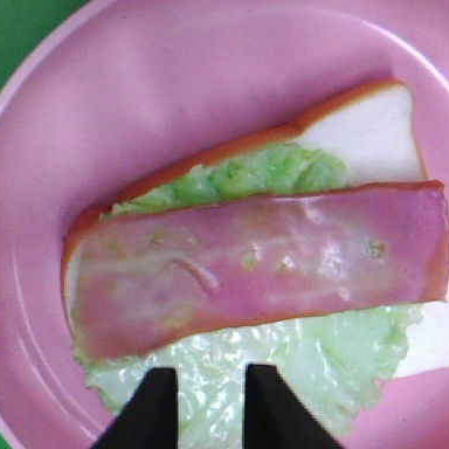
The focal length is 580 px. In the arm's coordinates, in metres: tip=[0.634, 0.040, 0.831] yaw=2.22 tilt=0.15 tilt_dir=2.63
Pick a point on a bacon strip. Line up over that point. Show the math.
Bacon strip: at (263, 269)
Going straight down, the gripper lands at: (176, 293)
Offset right in the image ≈ 0.027 m
Offset up in the image ≈ 0.008 m
Image right, in the arm's axes = (cos(yaw), sin(yaw)) = (cos(2.22), sin(2.22)) = (-0.605, 0.797)
Image up, in the arm's axes = (-sin(yaw), cos(yaw)) = (-0.797, -0.605)
Move = offset right · image right + offset up · image up = 0.027 · (-0.605, 0.797) + 0.008 · (-0.797, -0.605) = (-0.023, 0.017) m
Goal = tip + move = (0.634, 0.040) + (-0.023, 0.017) = (0.611, 0.057) m
Distance to move = √((-0.023)² + 0.017²) = 0.029 m
Lined up before moving (within 0.02 m)? 0.029 ≥ 0.02, so no
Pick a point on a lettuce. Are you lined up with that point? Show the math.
Lettuce: at (304, 357)
Going straight down, the gripper lands at: (176, 293)
Offset right in the image ≈ 0.045 m
Offset up in the image ≈ -0.025 m
Image right, in the arm's axes = (cos(yaw), sin(yaw)) = (cos(2.22), sin(2.22)) = (-0.605, 0.797)
Image up, in the arm's axes = (-sin(yaw), cos(yaw)) = (-0.797, -0.605)
Move = offset right · image right + offset up · image up = 0.045 · (-0.605, 0.797) + (-0.025) · (-0.797, -0.605) = (-0.007, 0.051) m
Goal = tip + move = (0.634, 0.040) + (-0.007, 0.051) = (0.627, 0.091) m
Distance to move = √((-0.007)² + 0.051²) = 0.051 m
Lined up (within 0.02 m)? 0.051 ≥ 0.02, so no
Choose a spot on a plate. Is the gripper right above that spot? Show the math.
Plate: at (188, 82)
Going straight down, the gripper lands at: (176, 293)
Offset right in the image ≈ 0.006 m
Offset up in the image ≈ 0.064 m
Image right, in the arm's axes = (cos(yaw), sin(yaw)) = (cos(2.22), sin(2.22)) = (-0.605, 0.797)
Image up, in the arm's axes = (-sin(yaw), cos(yaw)) = (-0.797, -0.605)
Move = offset right · image right + offset up · image up = 0.006 · (-0.605, 0.797) + 0.064 · (-0.797, -0.605) = (-0.055, -0.034) m
Goal = tip + move = (0.634, 0.040) + (-0.055, -0.034) = (0.579, 0.006) m
Distance to move = √((-0.055)² + (-0.034)²) = 0.065 m
Lined up (within 0.02 m)? 0.065 ≥ 0.02, so no
